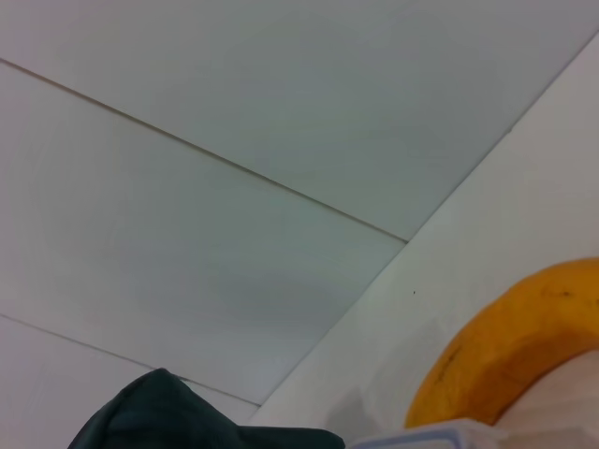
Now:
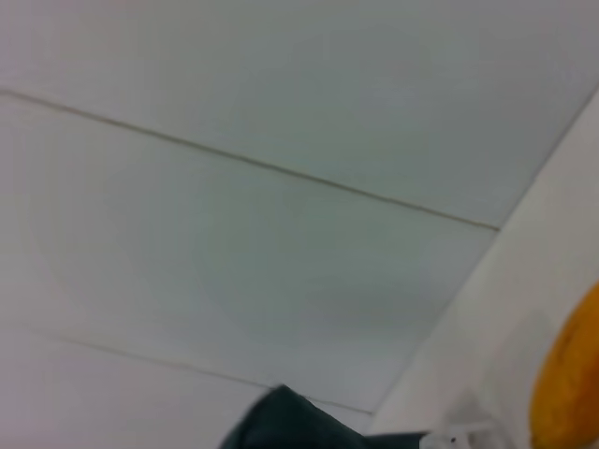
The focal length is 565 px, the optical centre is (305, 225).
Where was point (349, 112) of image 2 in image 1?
[279, 102]
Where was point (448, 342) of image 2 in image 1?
[343, 344]
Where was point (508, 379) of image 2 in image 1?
[392, 388]
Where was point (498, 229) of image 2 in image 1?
[406, 242]
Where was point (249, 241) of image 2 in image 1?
[157, 217]
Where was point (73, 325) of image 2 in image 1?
out of view
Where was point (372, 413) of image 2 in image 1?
[260, 406]
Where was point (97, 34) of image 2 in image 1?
out of view
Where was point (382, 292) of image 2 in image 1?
[286, 287]
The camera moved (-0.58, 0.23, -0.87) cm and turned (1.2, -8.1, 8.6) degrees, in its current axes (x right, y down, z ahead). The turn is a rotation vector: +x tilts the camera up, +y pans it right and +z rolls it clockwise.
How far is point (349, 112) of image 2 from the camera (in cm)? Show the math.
In image 1: (279, 102)
Lens distortion: small
Corrected for the turn = (279, 102) rotated by (-1.2, 8.1, -8.6) degrees = (341, 113)
Disparity in x = 341 - 349 = -8 px, too small to triangulate
Depth by eye ≈ 42.8 cm
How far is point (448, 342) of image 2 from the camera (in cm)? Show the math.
In image 1: (343, 344)
Lens distortion: small
Corrected for the turn = (343, 344) rotated by (-1.2, 8.1, -8.6) degrees = (444, 346)
Disparity in x = 444 - 448 = -4 px, too small to triangulate
Depth by eye ≈ 56.7 cm
